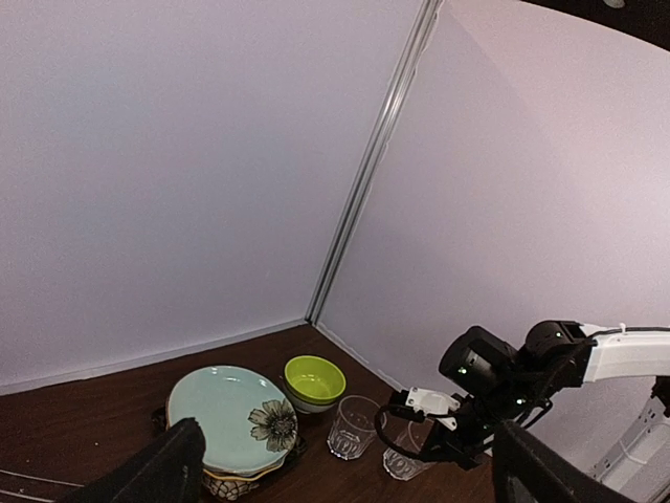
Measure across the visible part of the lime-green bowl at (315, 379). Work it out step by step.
Real span ~ 11.3 cm
Opposite edges: (286, 366), (341, 393)
Span in pixels = sqrt((341 - 286)**2 + (393 - 366)**2) = 61 px
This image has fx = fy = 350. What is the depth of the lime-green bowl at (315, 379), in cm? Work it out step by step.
Distance from the camera = focal length * real span / span in pixels = 350 * 11.3 / 61 = 64.8 cm
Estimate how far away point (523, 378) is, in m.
0.343
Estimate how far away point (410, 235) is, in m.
0.811
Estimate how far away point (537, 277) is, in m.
0.645
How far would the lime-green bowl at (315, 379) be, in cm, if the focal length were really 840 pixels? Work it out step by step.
Distance from the camera = focal length * real span / span in pixels = 840 * 11.3 / 61 = 155.6 cm
